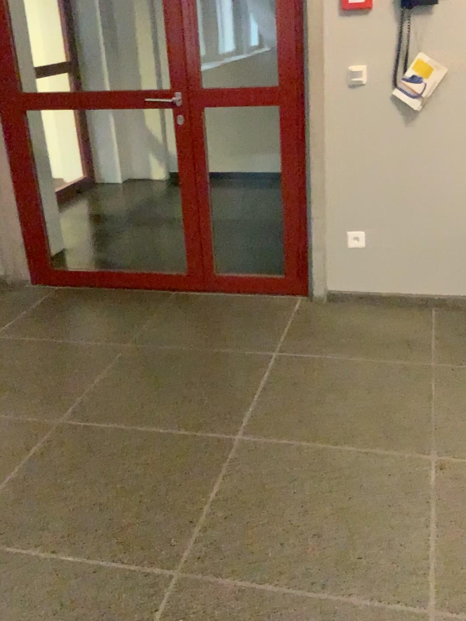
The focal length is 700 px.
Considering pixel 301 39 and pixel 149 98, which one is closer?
pixel 301 39

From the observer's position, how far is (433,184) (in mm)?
3340

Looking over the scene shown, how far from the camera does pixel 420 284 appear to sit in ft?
11.7

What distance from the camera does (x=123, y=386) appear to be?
9.86ft

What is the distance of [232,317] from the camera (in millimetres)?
3617

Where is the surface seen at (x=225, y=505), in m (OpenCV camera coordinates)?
(-0.02, 0.62, 2.25)

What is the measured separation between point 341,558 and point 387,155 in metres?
2.02

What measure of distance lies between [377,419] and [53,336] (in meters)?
1.70

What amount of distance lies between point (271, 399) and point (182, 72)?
1749mm

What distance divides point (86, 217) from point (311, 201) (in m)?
1.97

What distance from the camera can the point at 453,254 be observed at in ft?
11.3

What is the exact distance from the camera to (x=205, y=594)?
1.91 meters

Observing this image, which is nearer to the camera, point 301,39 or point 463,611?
point 463,611

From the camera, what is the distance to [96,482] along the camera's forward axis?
240 centimetres

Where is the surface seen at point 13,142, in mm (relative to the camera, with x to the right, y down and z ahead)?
(-1208, -931, 3888)

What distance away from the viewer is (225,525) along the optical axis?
2.16 m

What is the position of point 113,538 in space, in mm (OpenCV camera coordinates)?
(-357, 680, 2137)

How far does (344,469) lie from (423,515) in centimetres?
33

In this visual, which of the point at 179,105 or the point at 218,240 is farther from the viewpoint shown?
the point at 218,240

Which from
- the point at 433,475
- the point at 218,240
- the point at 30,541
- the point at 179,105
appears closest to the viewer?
the point at 30,541

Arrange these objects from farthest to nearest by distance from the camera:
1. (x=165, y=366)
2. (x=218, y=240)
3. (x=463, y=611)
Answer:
(x=218, y=240) → (x=165, y=366) → (x=463, y=611)

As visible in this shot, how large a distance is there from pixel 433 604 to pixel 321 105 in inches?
91.0

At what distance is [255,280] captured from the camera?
389 cm
